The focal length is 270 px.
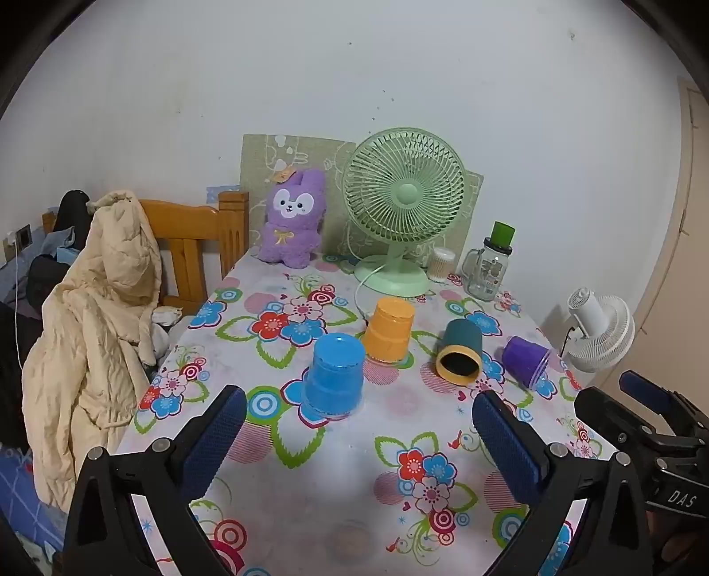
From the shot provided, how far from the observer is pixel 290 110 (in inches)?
19.34

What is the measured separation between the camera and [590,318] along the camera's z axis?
24.36 inches

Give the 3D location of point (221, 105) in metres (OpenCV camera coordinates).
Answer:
(-0.328, -0.493, 0.458)

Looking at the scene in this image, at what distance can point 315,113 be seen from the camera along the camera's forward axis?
501 mm

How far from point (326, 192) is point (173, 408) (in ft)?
1.812

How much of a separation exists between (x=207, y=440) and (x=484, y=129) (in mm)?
754

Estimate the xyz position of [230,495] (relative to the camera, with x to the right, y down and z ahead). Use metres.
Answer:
(-0.119, 0.175, 0.192)

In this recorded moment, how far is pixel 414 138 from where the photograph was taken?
1.223ft

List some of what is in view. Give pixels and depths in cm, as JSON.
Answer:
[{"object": "orange cup", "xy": [389, 329], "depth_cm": 35.5}, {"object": "small container", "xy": [443, 264], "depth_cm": 63.0}, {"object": "purple cup", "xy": [526, 360], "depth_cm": 36.4}, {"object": "flowered tablecloth", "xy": [337, 470], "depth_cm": 24.1}, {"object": "green fan", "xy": [401, 208], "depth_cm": 42.7}, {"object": "blue cup", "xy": [333, 375], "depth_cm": 26.4}]

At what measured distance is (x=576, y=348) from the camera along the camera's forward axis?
68.4cm

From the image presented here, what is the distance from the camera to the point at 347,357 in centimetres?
27.1

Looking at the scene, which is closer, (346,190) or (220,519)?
(220,519)

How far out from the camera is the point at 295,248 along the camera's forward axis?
1.858 feet

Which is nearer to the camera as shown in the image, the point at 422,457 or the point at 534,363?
the point at 422,457

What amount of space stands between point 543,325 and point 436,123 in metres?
0.794

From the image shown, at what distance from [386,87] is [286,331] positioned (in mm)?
571

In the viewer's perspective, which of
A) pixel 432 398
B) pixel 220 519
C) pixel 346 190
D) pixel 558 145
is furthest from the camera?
pixel 558 145

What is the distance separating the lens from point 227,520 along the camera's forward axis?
6.66 inches
